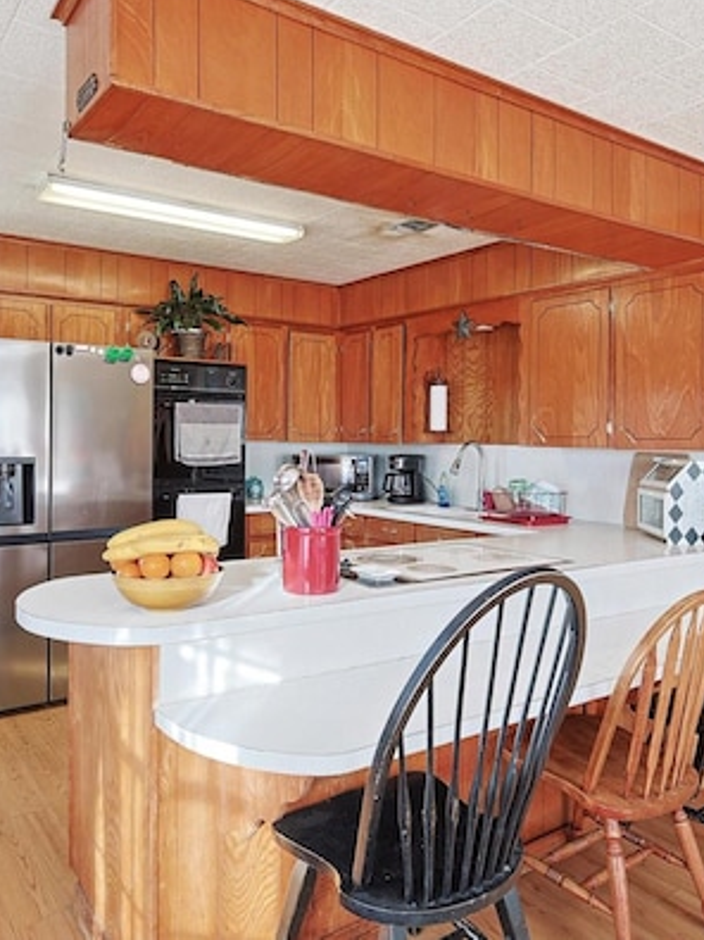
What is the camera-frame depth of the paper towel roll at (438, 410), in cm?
466.4
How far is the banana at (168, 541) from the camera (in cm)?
179.5
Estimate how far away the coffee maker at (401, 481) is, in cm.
503.1
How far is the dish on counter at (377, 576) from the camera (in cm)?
224.2
